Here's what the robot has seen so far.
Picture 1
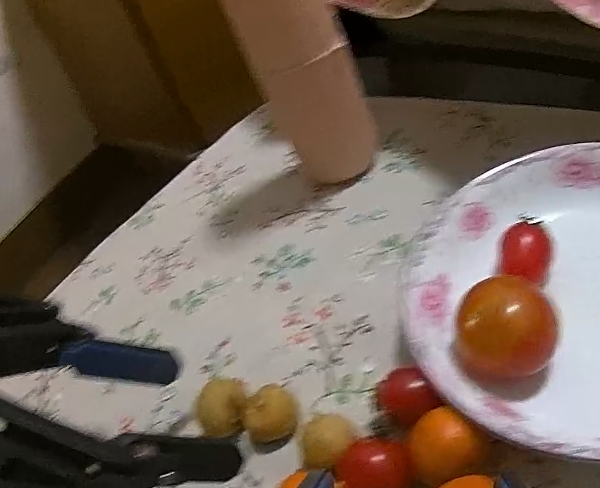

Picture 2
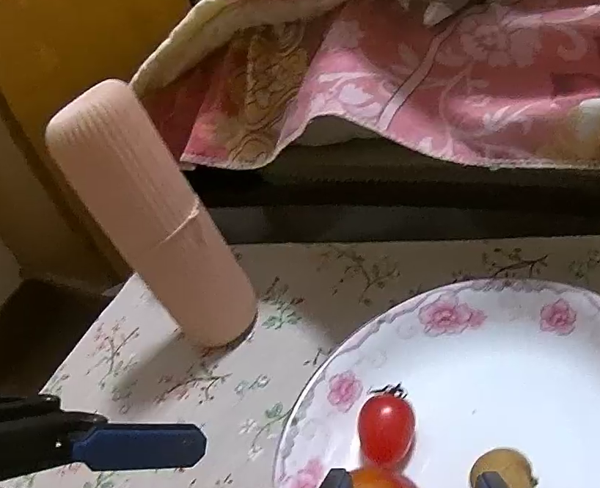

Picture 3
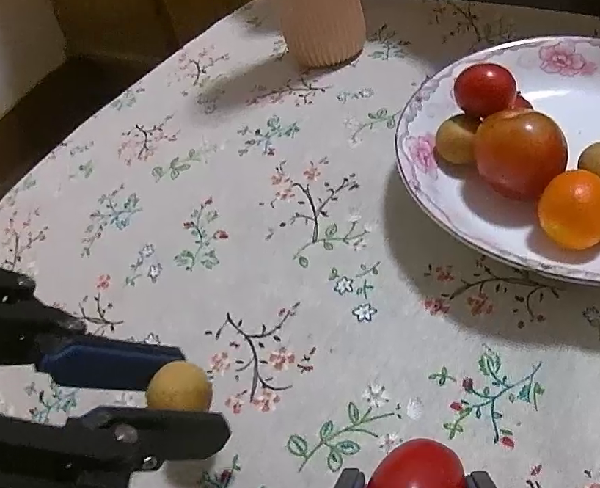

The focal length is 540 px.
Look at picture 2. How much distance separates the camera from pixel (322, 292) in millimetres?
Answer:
374 mm.
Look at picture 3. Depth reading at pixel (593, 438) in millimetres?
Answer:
162 mm.
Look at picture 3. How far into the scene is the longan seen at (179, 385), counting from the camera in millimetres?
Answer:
177 mm.
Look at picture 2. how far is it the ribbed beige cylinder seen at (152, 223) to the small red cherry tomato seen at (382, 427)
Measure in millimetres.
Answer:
175 mm.
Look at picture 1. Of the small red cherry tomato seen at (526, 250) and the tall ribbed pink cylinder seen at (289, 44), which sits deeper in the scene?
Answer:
The tall ribbed pink cylinder.
